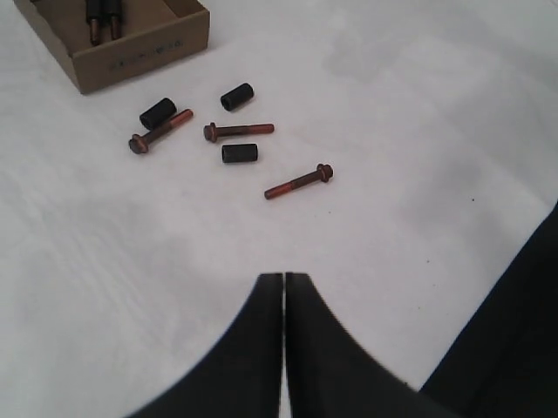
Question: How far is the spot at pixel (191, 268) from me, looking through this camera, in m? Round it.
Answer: 0.37m

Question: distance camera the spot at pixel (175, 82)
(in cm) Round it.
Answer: 46cm

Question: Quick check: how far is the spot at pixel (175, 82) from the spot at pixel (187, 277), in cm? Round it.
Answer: 22cm

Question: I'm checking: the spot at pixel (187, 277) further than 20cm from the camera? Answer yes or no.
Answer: Yes

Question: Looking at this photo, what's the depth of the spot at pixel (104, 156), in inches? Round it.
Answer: 16in

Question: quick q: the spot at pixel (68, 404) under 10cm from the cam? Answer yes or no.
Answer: No

